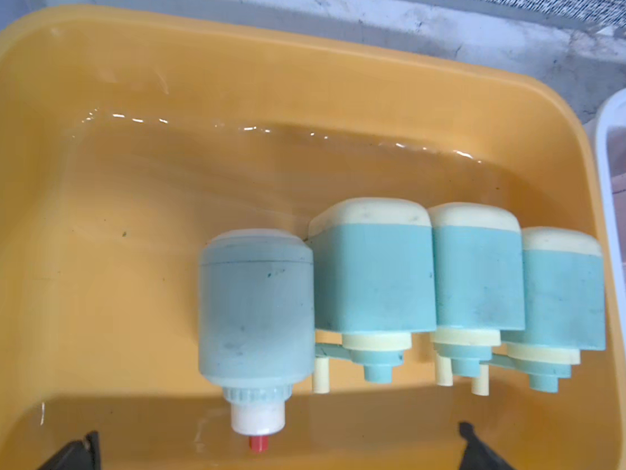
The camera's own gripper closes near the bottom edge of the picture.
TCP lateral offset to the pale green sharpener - 0.6 centimeters to the left
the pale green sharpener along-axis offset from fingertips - 6.4 centimeters
